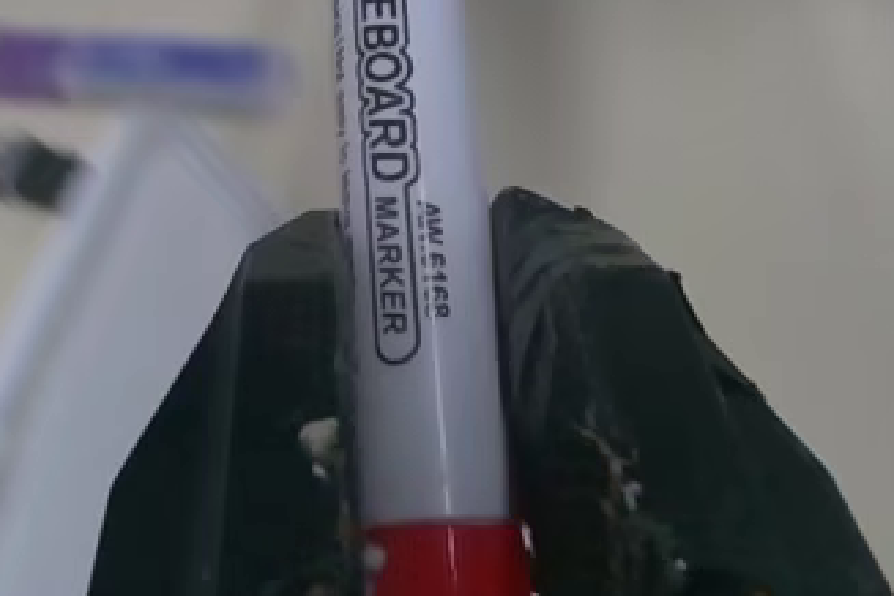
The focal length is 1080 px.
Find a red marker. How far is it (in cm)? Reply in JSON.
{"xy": [433, 477], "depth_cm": 8.2}
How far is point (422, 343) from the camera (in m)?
0.087
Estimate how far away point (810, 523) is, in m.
0.062
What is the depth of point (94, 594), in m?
0.062
